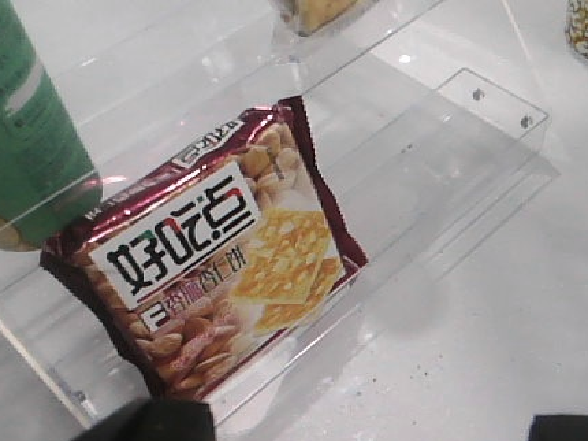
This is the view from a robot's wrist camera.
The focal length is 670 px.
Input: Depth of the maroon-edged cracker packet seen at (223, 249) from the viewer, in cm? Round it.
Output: 33 centimeters.
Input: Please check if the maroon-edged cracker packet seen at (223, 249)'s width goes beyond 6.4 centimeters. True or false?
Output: True.
